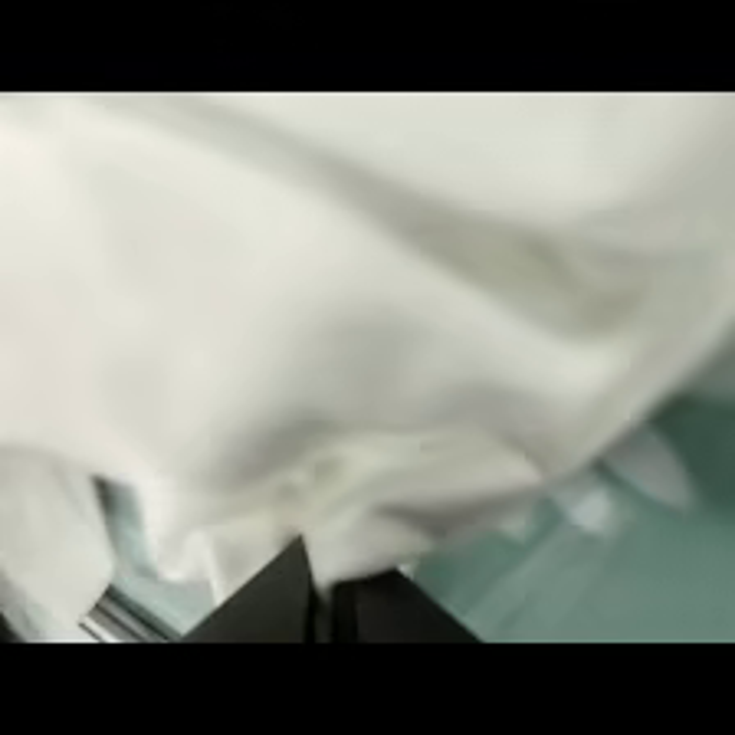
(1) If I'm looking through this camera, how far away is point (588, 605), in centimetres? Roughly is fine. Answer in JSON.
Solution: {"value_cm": 17}
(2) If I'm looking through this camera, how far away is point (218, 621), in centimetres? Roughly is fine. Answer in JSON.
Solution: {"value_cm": 13}
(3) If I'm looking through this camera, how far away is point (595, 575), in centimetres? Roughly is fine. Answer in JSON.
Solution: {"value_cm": 17}
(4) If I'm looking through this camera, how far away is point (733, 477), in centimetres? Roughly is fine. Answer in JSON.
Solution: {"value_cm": 14}
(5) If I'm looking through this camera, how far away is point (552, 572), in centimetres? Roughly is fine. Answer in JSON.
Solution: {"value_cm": 17}
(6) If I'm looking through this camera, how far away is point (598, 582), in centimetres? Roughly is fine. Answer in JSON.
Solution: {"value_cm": 17}
